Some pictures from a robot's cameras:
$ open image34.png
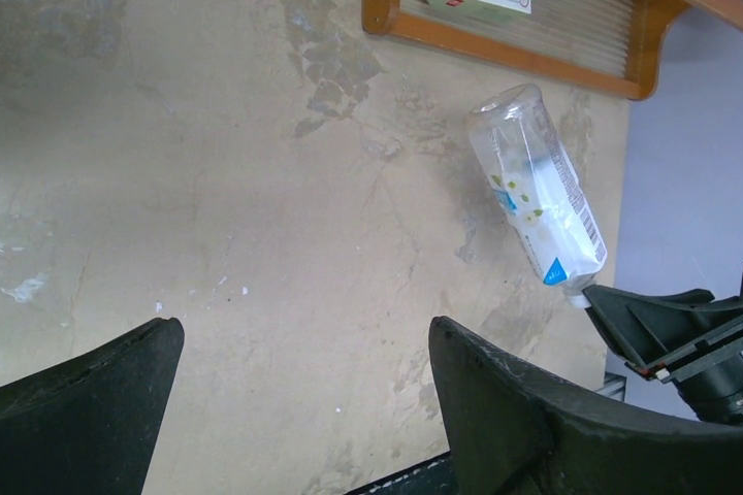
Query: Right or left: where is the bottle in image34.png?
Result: right
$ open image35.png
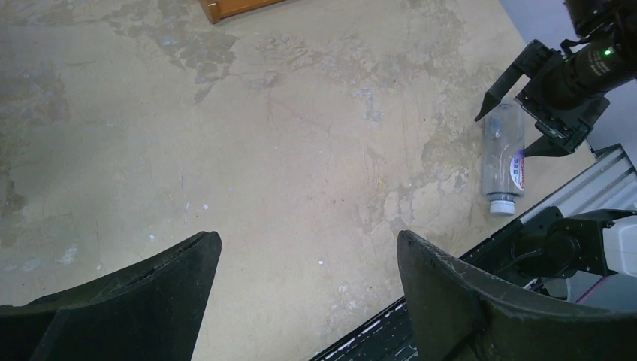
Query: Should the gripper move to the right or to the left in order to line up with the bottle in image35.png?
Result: right
